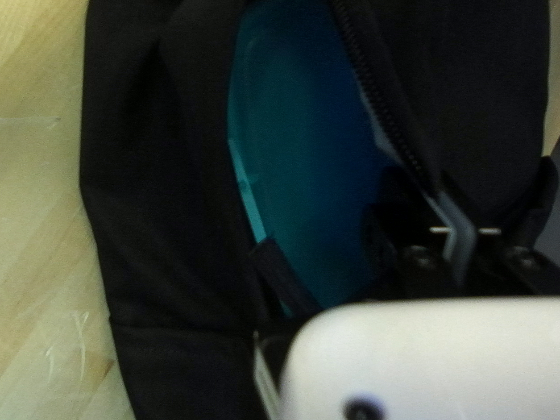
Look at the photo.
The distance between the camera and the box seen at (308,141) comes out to 18 centimeters.
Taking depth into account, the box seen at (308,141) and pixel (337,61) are 3 centimeters apart.
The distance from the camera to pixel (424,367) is 7 centimeters.
